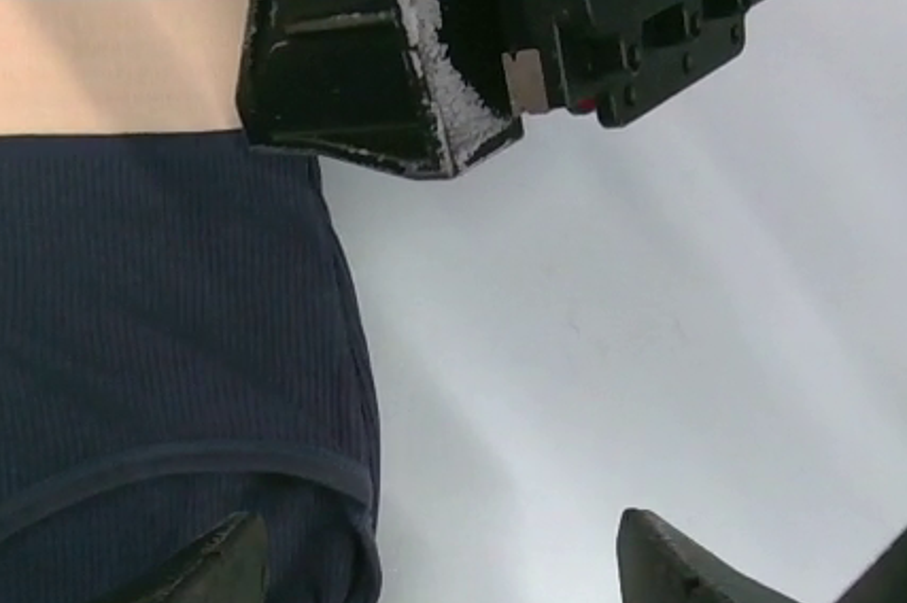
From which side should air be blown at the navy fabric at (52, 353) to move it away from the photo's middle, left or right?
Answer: right
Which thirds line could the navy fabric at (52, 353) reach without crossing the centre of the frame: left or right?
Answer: left
